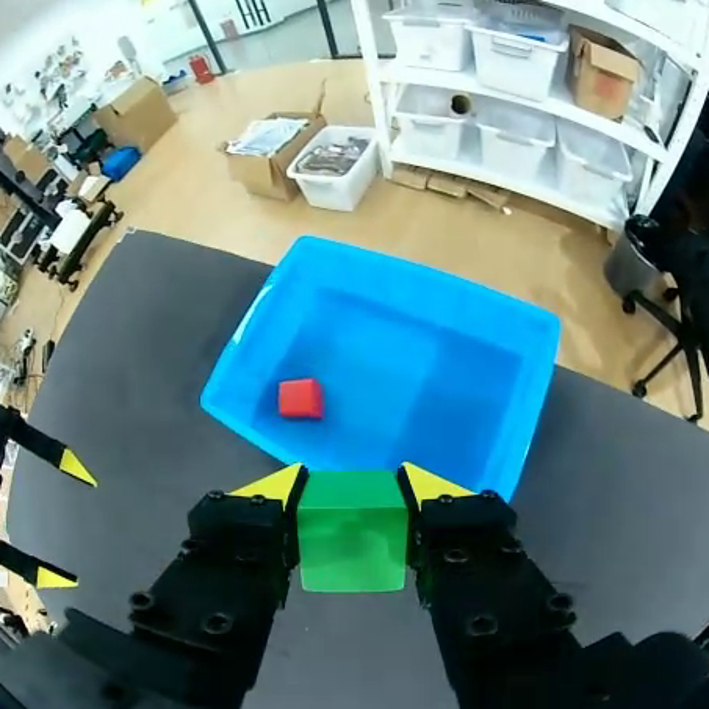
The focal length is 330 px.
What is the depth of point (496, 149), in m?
1.000
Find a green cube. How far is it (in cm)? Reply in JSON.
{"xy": [351, 551], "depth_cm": 8.7}
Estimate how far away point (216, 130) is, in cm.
187.3
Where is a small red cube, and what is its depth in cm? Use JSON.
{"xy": [299, 396], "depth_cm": 25.7}
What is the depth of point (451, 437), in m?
0.253
